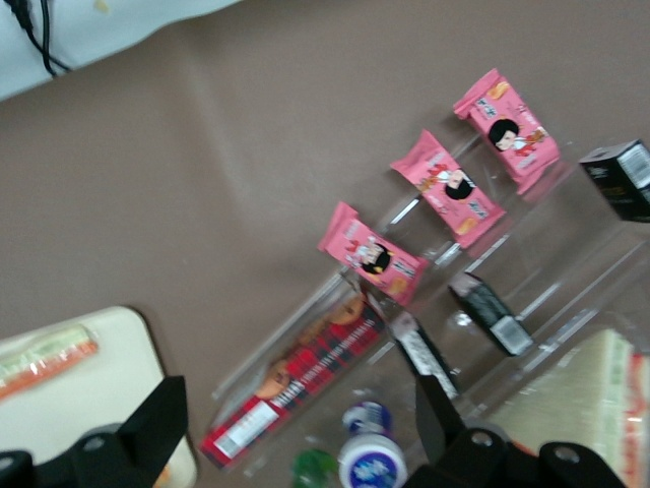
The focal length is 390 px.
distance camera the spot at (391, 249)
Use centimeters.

42.1 cm

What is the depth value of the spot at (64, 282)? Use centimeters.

51.9 cm

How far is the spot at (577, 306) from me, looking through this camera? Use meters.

0.479 m

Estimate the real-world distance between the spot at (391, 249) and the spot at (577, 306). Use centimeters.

25.7 cm

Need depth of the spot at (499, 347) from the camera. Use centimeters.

35.5 cm

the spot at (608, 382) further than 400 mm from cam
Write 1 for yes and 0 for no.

0

